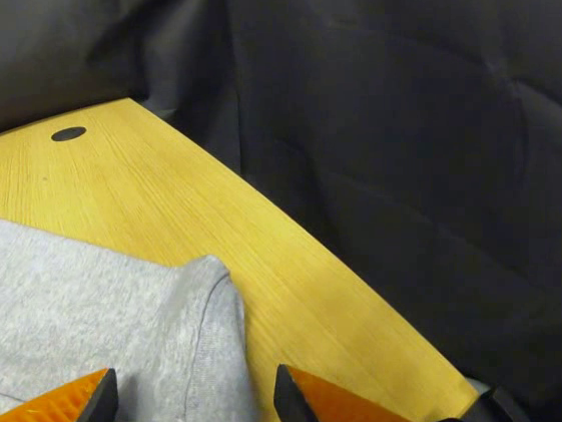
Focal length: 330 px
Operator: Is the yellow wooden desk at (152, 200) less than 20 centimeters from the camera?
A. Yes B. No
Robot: B
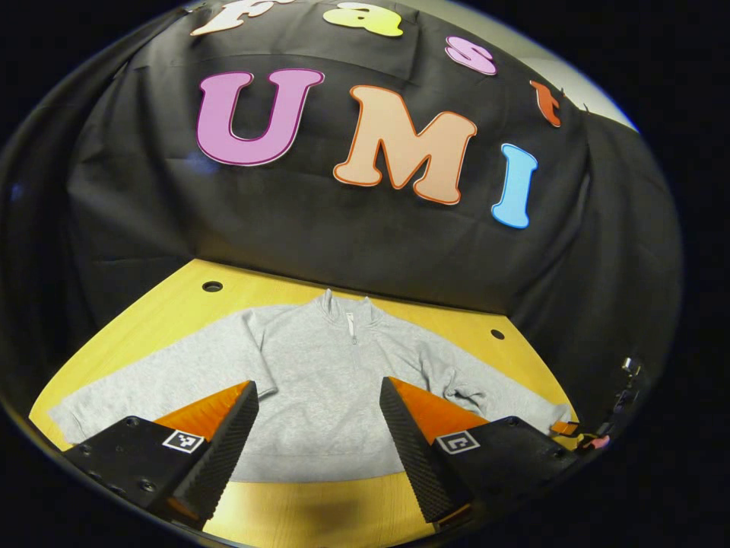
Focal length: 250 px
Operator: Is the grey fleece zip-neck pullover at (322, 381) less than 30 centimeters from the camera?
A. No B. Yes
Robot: A
